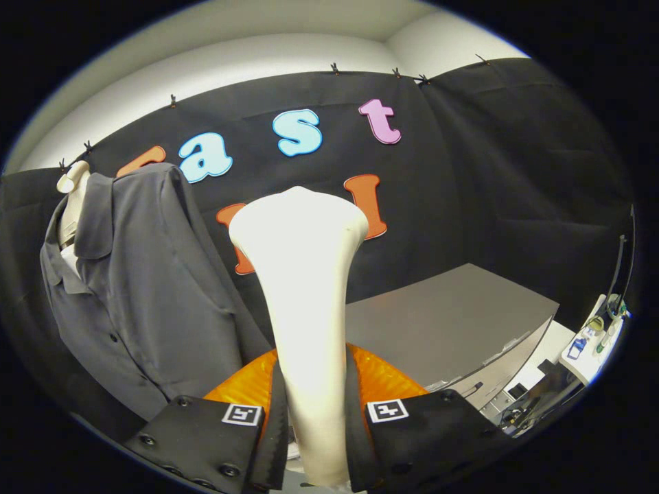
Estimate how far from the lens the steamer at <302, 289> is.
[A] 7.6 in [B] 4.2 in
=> B
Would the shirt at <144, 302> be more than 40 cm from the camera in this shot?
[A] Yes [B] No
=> B
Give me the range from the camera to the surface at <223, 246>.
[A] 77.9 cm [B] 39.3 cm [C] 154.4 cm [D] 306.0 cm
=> A
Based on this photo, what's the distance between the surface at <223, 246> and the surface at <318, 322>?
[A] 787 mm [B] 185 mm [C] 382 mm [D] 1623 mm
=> A
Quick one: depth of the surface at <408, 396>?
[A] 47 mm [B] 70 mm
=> B
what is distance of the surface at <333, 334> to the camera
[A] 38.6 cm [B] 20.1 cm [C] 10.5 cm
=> C
